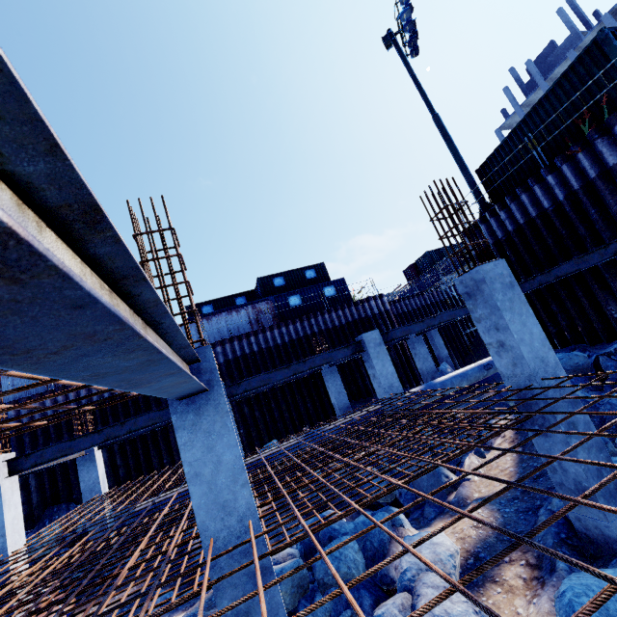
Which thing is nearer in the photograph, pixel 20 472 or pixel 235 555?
pixel 235 555

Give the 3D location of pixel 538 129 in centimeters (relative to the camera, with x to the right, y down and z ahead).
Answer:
(791, -615, 1061)

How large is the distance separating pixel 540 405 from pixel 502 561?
2.99 metres

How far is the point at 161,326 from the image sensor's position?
2012 millimetres

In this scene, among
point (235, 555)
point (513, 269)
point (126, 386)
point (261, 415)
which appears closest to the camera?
point (126, 386)

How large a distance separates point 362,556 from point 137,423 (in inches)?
237

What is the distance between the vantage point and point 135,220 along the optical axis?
4270 mm

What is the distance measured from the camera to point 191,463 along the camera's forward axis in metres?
3.35

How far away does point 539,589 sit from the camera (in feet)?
14.7

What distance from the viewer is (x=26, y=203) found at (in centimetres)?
78

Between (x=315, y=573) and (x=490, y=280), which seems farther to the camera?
(x=315, y=573)

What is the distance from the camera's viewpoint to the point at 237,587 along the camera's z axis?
3.12 m

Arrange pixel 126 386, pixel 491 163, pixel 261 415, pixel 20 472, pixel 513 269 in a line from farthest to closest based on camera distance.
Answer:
pixel 261 415, pixel 491 163, pixel 513 269, pixel 20 472, pixel 126 386

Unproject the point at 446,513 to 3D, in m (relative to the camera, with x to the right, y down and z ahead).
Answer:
(3.54, 5.24, 7.89)

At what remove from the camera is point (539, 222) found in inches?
435

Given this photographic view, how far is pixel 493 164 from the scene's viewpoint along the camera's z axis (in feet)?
45.5

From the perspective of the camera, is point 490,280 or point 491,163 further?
point 491,163

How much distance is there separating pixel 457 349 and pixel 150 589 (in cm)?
2776

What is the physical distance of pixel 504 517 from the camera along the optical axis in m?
6.37

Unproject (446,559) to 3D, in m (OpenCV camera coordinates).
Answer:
(2.27, 4.11, 5.05)

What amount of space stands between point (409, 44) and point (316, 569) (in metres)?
21.7

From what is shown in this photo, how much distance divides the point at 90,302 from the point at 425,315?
92.7 ft

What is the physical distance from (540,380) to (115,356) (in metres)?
5.66
